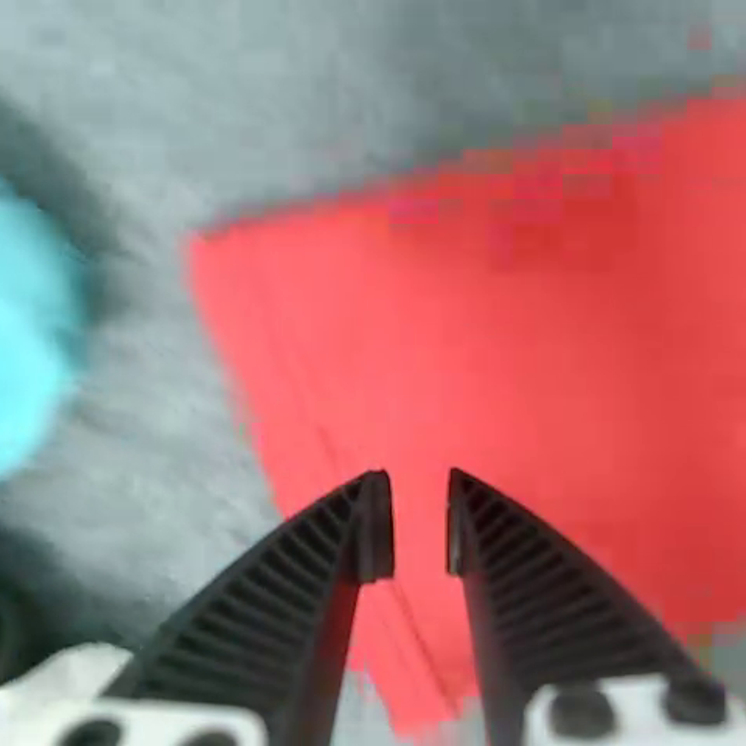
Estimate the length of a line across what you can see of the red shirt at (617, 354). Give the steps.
Physical span ≈ 15.0 cm
Endpoints: (557, 144), (697, 633)
Apparent span = sqrt((697 - 557)^2 + (633 - 144)^2) = 509 px
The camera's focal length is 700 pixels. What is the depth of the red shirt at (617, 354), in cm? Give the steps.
Depth = focal length * physical span / apparent span = 700 * 15.0 / 509 = 20.6 cm
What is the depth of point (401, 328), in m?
0.19
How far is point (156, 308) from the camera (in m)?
0.19
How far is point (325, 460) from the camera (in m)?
0.20
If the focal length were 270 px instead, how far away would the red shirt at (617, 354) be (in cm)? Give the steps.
Depth = focal length * physical span / apparent span = 270 * 15.0 / 509 = 8.0 cm
